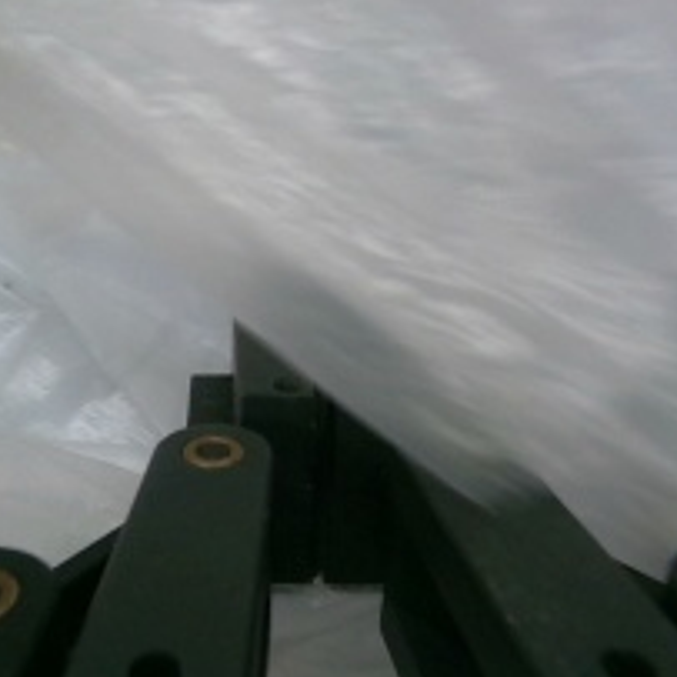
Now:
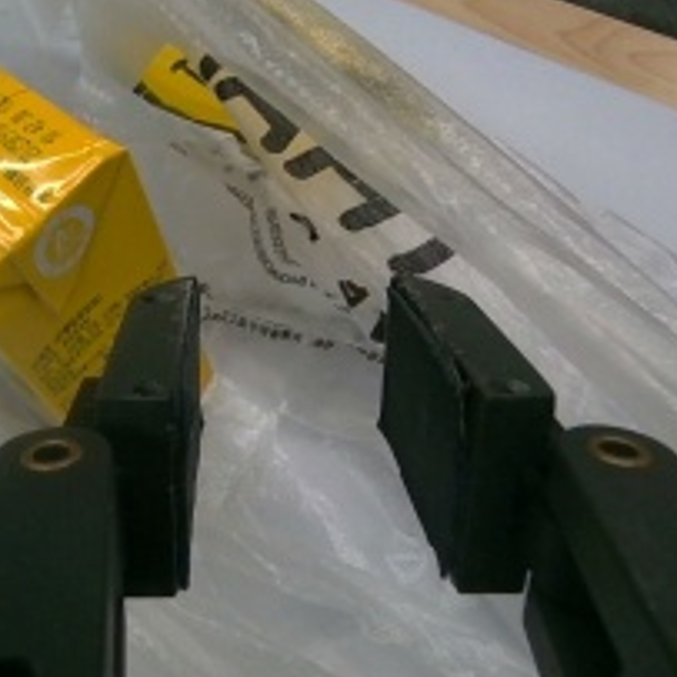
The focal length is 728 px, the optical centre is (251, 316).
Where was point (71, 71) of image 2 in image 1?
out of view
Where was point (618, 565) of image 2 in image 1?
on the gripper
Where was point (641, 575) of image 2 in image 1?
on the gripper
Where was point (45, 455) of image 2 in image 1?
on the gripper
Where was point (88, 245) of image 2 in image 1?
out of view
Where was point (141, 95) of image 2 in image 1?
out of view
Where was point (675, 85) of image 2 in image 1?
out of view
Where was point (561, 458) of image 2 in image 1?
on the gripper
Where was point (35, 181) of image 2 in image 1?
out of view
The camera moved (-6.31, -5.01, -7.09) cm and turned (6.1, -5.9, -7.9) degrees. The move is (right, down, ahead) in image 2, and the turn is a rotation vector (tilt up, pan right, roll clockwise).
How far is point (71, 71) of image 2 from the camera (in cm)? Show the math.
Same point in image 1: out of view, so can't triangulate
Estimated depth ≈ 26.3 cm
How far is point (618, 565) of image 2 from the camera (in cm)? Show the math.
Same point in image 1: it moves with the camera, so can't triangulate
Estimated depth ≈ 5.6 cm
